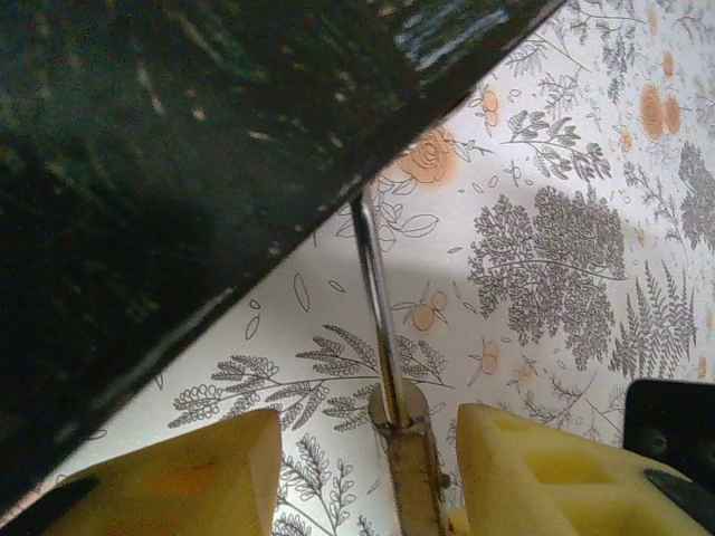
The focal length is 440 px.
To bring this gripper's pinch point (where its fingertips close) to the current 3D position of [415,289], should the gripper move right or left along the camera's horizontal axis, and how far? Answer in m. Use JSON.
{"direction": "right", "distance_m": 0.019}

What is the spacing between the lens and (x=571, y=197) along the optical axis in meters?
0.246

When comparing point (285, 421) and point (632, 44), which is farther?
point (632, 44)

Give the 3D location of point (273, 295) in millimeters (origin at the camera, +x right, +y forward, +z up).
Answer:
(-28, 136, -8)

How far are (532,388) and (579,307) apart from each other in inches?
2.44

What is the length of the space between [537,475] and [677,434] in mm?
100

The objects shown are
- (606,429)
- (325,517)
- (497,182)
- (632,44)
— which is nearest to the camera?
(325,517)

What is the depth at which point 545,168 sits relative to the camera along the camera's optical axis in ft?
0.756

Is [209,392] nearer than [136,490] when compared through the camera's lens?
No

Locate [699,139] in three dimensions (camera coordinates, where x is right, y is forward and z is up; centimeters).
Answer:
(29.7, 37.8, 11.4)

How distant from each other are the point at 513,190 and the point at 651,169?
176mm

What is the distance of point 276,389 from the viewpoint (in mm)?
136

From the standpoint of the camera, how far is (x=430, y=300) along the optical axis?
178 millimetres

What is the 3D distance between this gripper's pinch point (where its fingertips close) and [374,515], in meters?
0.086

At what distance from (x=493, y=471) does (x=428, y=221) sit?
0.121 m

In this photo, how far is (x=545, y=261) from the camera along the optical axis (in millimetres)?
228

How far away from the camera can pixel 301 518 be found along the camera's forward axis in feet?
0.461

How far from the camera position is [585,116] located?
25.7 centimetres

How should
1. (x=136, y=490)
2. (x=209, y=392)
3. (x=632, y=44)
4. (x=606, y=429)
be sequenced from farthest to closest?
(x=632, y=44), (x=606, y=429), (x=209, y=392), (x=136, y=490)

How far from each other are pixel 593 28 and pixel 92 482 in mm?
327

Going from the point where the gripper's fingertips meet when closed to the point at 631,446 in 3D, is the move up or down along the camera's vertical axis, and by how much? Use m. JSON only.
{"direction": "down", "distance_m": 0.027}

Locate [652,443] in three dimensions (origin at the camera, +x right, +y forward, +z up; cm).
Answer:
(9.7, 14.3, -5.8)

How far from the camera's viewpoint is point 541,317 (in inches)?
8.86

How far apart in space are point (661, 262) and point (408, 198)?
257 millimetres

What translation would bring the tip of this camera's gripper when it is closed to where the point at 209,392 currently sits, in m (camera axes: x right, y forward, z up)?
(-0.045, 0.030, -0.001)

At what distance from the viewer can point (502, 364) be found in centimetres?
20.5

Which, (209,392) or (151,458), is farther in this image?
(209,392)
